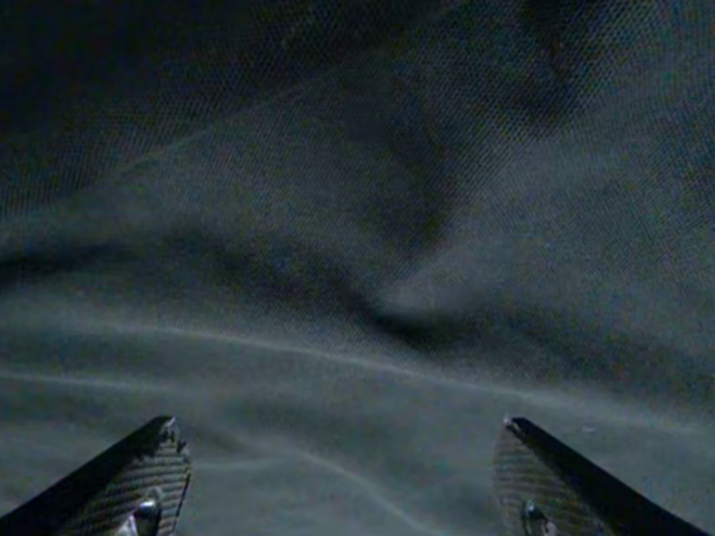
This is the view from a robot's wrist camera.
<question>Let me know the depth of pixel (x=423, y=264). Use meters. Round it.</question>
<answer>0.13 m</answer>
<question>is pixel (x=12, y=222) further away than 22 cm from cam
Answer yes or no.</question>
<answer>no</answer>
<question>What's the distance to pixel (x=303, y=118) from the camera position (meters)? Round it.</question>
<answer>0.11 m</answer>
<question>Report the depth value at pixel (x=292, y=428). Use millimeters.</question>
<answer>161 mm</answer>
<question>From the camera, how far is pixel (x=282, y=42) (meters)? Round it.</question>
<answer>0.10 m</answer>
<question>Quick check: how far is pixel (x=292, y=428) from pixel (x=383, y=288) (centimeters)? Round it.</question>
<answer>6 cm</answer>
